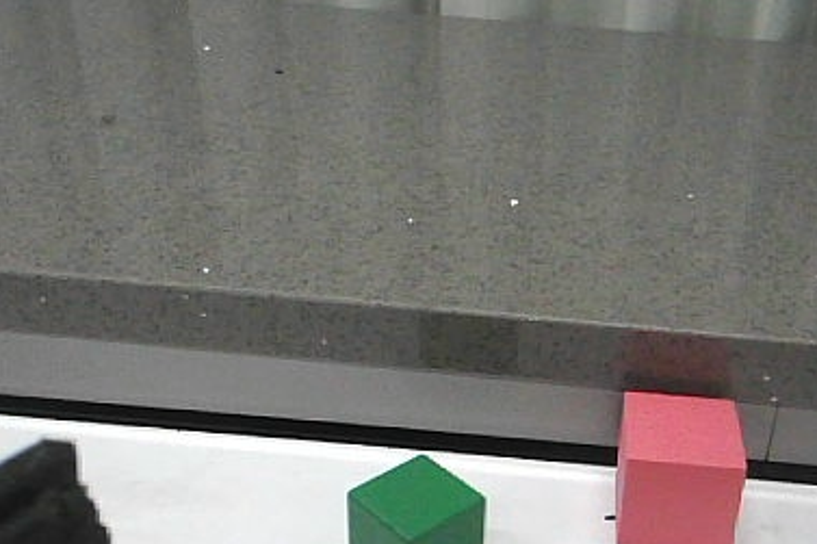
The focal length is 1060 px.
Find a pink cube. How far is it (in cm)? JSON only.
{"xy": [679, 484], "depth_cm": 52.6}
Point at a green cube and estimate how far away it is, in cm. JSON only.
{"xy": [415, 516], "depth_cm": 49.2}
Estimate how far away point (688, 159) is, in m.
0.795
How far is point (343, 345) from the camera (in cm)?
59.3
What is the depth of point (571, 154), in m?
0.791
